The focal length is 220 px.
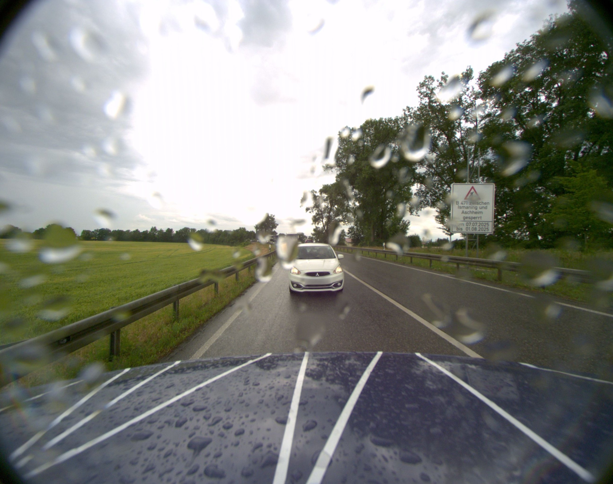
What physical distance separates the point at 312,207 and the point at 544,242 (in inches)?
2181

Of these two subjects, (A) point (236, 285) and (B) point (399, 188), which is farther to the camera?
(B) point (399, 188)

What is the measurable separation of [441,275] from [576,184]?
10198 mm

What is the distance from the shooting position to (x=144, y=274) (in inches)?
688

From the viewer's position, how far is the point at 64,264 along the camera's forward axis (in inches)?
932

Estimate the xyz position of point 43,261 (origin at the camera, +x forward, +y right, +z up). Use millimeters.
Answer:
(26345, -32306, -2072)

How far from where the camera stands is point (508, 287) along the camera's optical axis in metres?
6.93

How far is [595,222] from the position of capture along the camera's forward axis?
10.9 metres

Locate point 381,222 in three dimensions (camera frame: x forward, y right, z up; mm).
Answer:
(63286, 21781, 6588)

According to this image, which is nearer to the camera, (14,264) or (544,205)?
(14,264)

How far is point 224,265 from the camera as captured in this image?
76.9 feet

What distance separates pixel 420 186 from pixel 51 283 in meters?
57.5

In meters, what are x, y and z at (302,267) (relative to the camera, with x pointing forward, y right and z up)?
(6.60, -0.16, -0.71)

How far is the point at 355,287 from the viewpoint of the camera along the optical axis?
754 cm

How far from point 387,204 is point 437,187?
1526 cm

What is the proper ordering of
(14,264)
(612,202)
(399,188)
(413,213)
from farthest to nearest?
(399,188) > (413,213) > (14,264) > (612,202)

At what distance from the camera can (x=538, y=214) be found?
29.0 meters

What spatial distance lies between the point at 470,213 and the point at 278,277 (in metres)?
9.92

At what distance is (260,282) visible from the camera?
916cm

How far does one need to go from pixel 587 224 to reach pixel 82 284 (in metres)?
27.9

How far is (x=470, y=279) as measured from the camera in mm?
8505

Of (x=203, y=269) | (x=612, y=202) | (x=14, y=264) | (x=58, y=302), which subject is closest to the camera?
(x=58, y=302)

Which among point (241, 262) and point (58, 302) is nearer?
point (58, 302)
